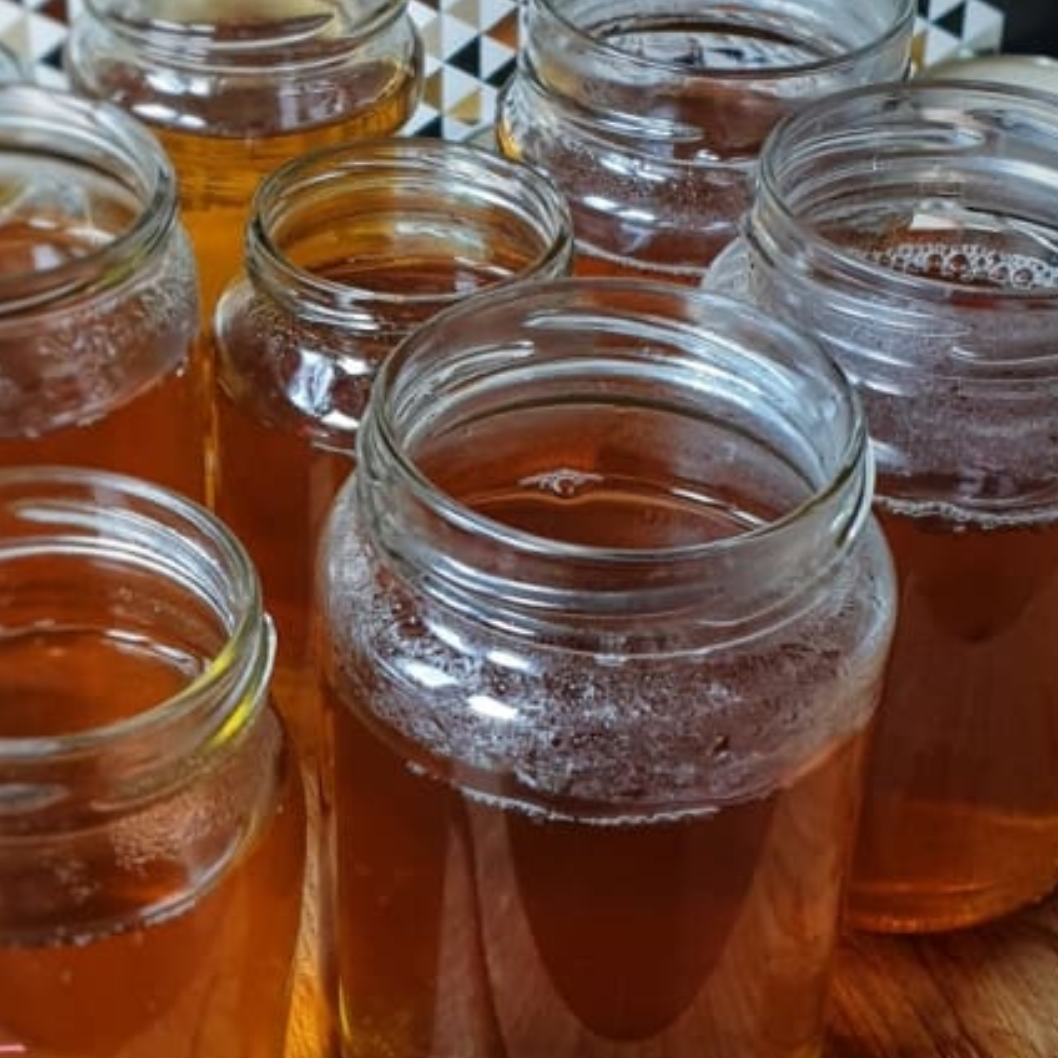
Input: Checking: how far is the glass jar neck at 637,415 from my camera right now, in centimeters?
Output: around 47 centimeters
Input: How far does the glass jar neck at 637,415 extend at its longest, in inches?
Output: around 3 inches
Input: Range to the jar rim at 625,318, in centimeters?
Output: around 46 centimeters
